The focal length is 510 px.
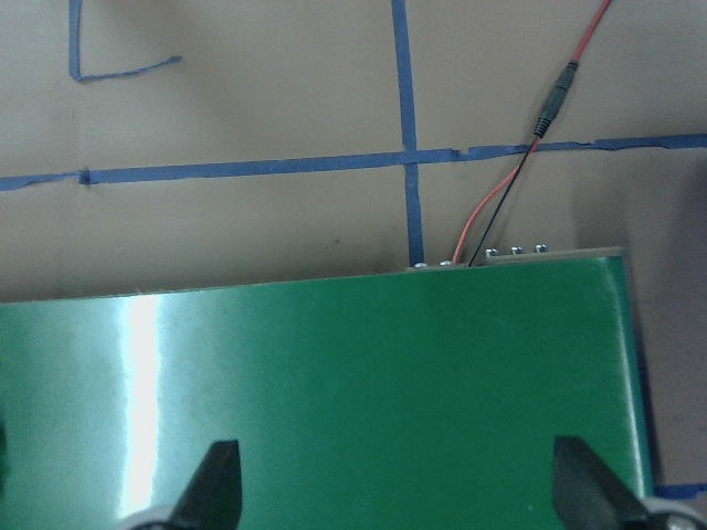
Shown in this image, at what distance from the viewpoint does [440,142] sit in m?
0.370

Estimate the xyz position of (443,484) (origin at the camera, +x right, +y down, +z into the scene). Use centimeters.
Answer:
(4.7, 11.9, 27.8)

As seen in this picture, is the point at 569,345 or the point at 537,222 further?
the point at 537,222

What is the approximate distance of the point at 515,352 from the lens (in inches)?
11.20

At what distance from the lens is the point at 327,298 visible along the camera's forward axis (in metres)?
0.288

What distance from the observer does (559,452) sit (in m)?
0.140

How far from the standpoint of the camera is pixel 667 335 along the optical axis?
13.88 inches

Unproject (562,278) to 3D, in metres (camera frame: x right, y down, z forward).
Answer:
(0.115, 0.008, 0.286)

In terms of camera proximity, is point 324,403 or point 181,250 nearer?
point 324,403

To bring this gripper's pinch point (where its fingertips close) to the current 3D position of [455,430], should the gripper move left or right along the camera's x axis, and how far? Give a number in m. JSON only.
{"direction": "right", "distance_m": 0.043}

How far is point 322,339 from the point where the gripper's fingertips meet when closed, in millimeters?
132

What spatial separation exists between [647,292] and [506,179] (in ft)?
0.409

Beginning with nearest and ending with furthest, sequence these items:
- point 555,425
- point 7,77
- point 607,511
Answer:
1. point 607,511
2. point 555,425
3. point 7,77

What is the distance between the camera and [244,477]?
0.282m

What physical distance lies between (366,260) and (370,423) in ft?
0.396

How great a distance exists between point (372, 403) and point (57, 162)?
288 mm

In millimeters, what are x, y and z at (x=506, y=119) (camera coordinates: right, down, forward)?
(109, -105, 370)

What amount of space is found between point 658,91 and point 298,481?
36.1cm

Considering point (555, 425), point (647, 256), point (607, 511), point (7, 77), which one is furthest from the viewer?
point (7, 77)

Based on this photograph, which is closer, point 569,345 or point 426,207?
point 569,345

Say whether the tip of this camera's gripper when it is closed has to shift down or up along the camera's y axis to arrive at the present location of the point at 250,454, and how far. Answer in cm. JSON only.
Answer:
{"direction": "down", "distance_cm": 4.7}

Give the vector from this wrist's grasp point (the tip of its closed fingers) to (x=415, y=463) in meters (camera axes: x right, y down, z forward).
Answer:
(0.021, 0.050, 0.120)

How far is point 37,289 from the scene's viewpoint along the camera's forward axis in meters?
0.366

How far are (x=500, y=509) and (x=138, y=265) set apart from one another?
28.2 cm

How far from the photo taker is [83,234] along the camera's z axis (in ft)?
1.211

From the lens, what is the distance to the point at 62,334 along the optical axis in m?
0.292

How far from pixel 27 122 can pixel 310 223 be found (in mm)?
226
